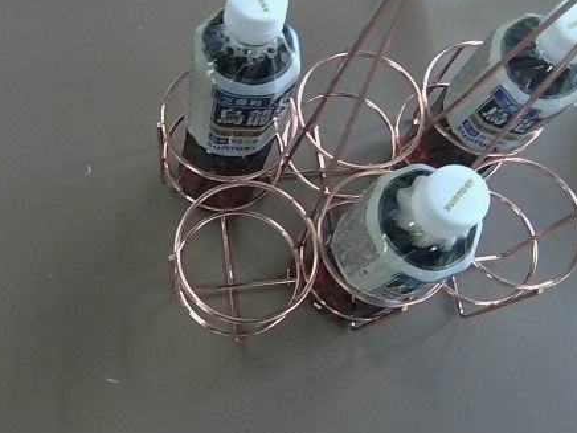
**Tell me which of the surface at (437, 188) and the surface at (388, 11) is more distant from the lens.**
surface at (388, 11)

**At what distance from the camera does the surface at (139, 309) appear in millimeters? A rough figure will do.**
455

**Please report the distance between the lens and the surface at (237, 66). (in millimeters) A rough figure will do.**
320

**distance from camera to the surface at (147, 152) in millimeters? A rough figure will do.**
494

**what is distance between the surface at (237, 66) and the surface at (532, 37)
(in millimeters) A rough figure will do.**
155

**I need to know: is the surface at (532, 37) over 210 millimeters from the camera? (Y/N)**
Y

**What's the z-distance of the surface at (470, 355) from the camera in millimeters? A rough figure will do.**
484

